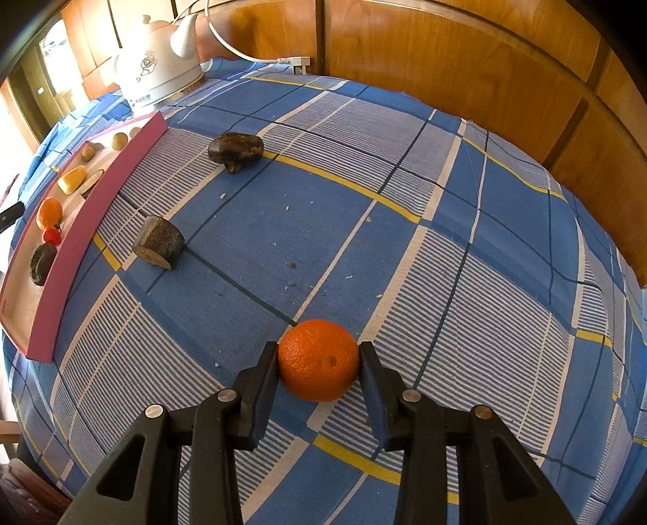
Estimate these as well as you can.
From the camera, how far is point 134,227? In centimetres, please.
~16.7cm

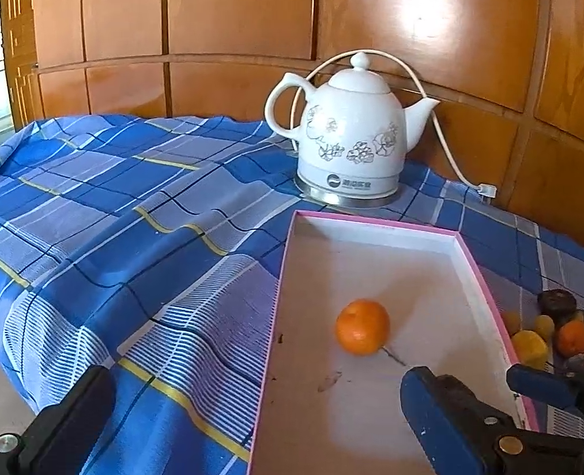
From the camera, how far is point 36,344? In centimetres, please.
~24.1cm

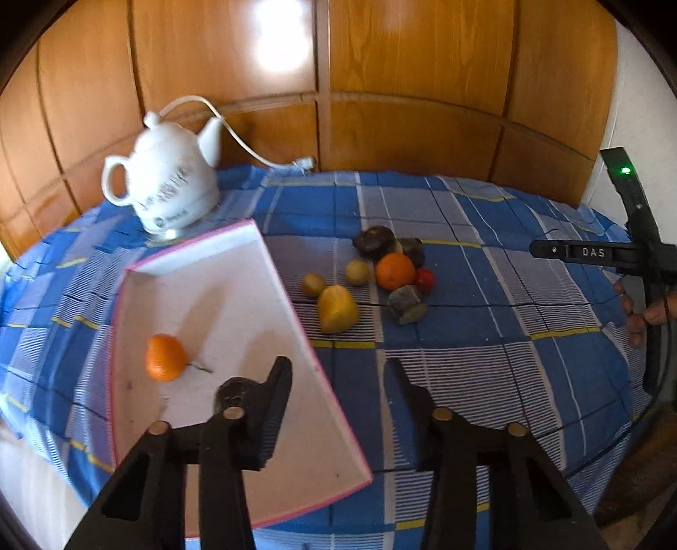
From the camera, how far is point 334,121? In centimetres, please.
~42.1cm

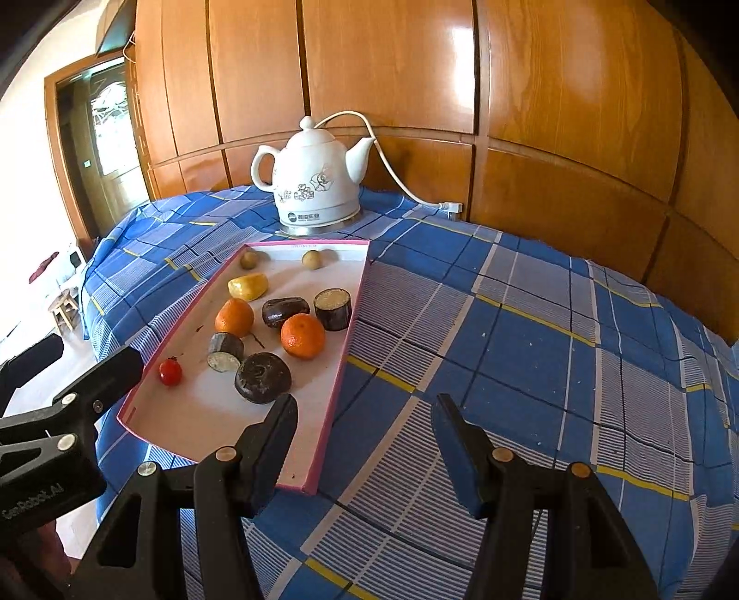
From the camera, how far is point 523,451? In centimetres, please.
~18.2cm

